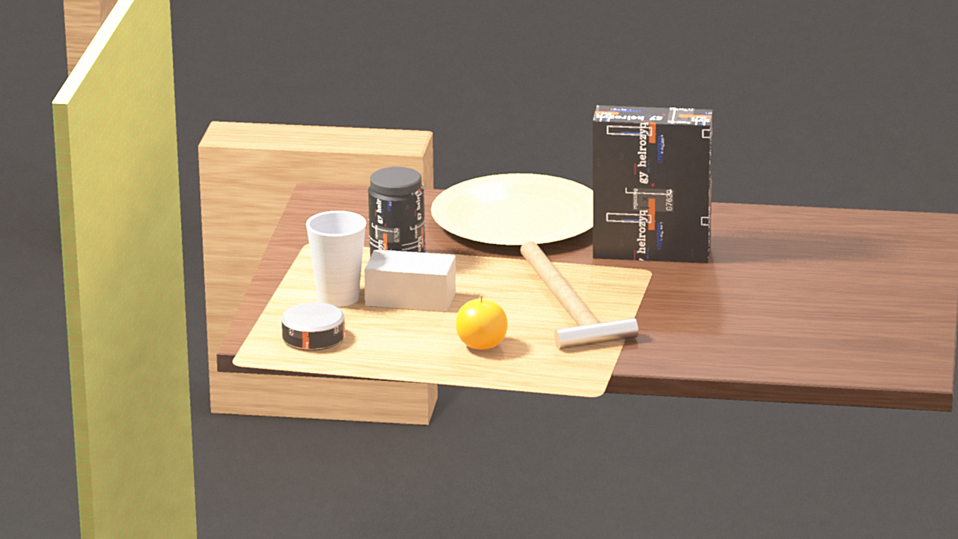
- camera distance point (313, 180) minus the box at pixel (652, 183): 5 ft
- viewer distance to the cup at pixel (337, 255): 16 ft
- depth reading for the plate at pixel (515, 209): 17 ft
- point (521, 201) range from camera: 18 ft
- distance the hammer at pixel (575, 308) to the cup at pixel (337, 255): 1 ft
